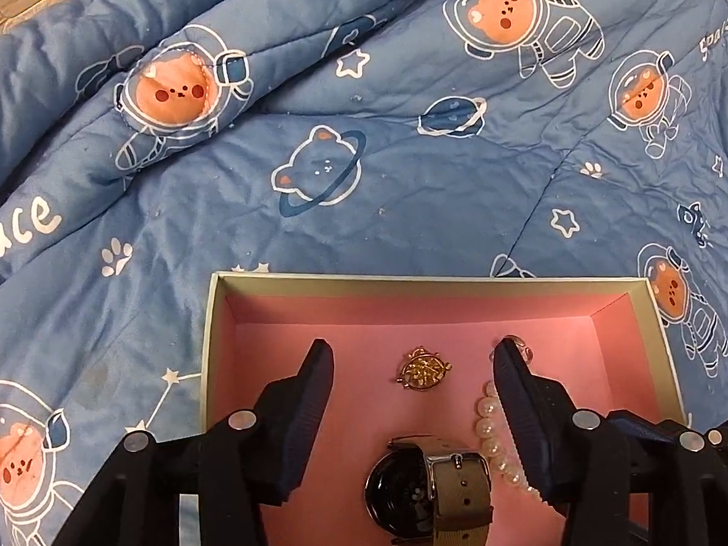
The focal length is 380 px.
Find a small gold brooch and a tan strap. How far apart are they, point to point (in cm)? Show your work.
Small gold brooch: at (423, 372), depth ~ 15.9 cm
Tan strap: at (431, 492), depth ~ 9.4 cm
Difference across the image ~ 1.8 cm
Depth difference = 15.9 - 9.4 = 6.5 cm
Total distance = sqrt(difference across the image**2 + depth difference**2) = sqrt(1.8**2 + 6.5**2) = 6.7 cm
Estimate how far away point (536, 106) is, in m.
0.25
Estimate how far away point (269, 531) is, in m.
0.11
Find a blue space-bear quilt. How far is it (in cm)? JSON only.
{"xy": [388, 110], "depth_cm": 23.4}
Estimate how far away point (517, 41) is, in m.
0.21
